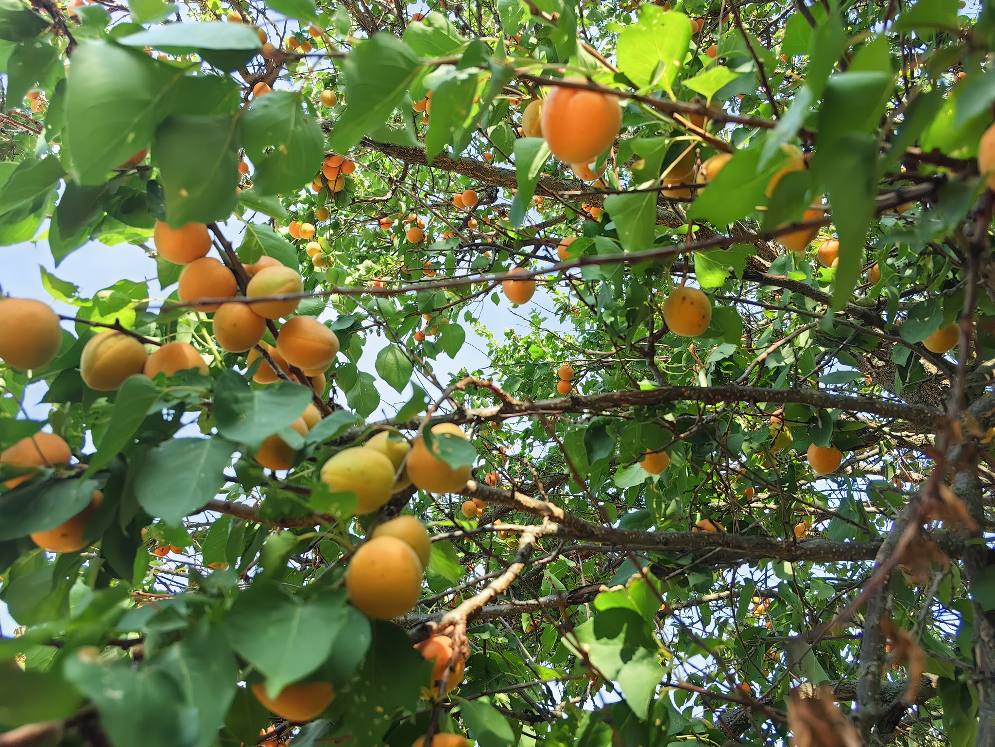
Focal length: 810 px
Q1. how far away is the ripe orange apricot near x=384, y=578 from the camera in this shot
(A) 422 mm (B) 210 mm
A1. (A) 422 mm

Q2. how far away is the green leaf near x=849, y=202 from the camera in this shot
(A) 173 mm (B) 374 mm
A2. (B) 374 mm

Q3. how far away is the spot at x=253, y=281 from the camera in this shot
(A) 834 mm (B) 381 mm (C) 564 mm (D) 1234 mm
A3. (C) 564 mm

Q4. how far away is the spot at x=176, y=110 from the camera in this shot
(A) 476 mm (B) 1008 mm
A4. (A) 476 mm

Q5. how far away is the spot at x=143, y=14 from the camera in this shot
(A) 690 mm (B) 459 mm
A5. (B) 459 mm

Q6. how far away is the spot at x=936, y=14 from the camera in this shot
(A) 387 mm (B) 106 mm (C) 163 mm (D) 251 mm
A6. (A) 387 mm

